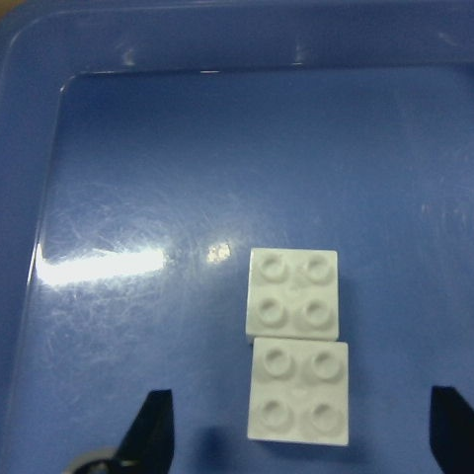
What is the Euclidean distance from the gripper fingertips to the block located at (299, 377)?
The block located at (299, 377) sits 1.5 cm from the gripper's fingertips.
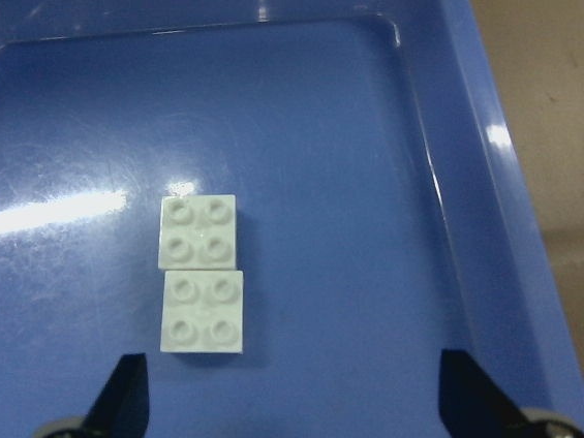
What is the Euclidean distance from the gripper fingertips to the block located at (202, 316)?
The block located at (202, 316) sits 4.5 cm from the gripper's fingertips.
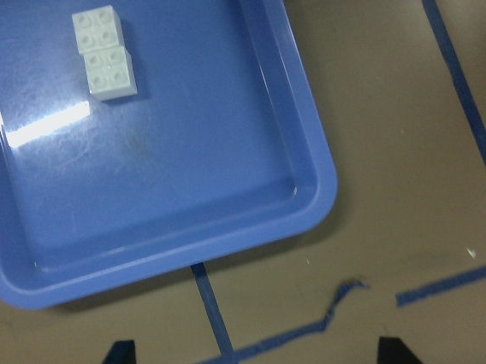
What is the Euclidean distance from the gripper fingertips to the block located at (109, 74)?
The block located at (109, 74) sits 23.2 cm from the gripper's fingertips.
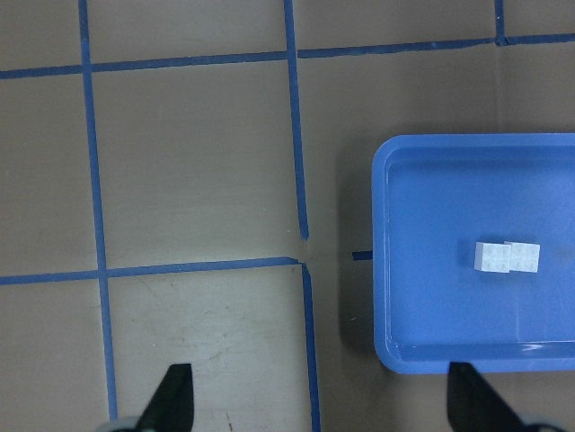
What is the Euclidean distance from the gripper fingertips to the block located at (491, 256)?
The block located at (491, 256) sits 38.0 cm from the gripper's fingertips.
